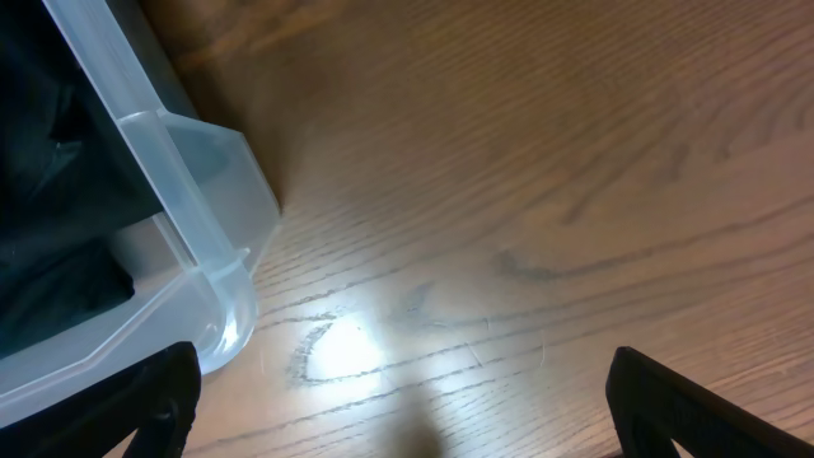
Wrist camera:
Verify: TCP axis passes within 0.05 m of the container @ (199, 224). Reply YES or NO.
NO.
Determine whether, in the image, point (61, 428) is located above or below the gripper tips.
Below.
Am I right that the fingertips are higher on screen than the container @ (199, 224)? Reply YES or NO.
NO.
